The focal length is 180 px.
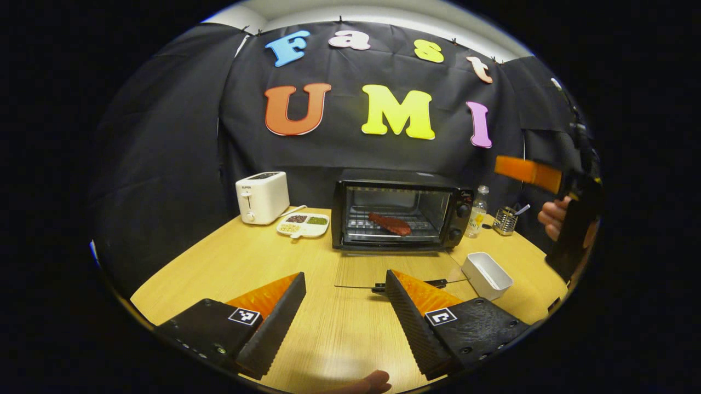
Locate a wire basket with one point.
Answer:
(505,219)

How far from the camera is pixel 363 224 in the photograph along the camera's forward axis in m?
0.466

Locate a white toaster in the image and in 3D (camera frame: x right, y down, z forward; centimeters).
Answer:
[261, 197], at (-25.9, -0.8, 47.7)

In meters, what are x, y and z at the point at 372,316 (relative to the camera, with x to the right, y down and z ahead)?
(0.039, 0.217, 0.226)

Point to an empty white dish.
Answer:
(487,273)

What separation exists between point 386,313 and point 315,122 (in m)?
0.772

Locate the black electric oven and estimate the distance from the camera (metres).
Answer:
(457, 189), 0.341 metres

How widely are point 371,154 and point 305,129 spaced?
0.307 metres

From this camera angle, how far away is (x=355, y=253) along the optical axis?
40.9 centimetres

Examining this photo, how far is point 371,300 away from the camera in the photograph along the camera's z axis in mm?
261

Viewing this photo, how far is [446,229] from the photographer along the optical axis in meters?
0.374

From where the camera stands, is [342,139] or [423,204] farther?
[342,139]

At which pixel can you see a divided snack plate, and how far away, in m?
[303,224], 0.514 m

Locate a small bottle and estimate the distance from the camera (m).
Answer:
[477,211], 0.426 m

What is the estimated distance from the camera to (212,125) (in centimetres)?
53.2

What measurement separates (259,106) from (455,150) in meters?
0.932

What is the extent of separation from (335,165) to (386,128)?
11.45 inches

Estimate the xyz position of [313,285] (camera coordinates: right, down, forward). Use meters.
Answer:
(-0.067, 0.188, 0.294)

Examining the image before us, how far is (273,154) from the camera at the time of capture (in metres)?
0.693

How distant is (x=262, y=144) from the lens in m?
0.674

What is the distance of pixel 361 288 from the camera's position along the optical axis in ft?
0.961

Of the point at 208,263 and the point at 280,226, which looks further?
the point at 280,226
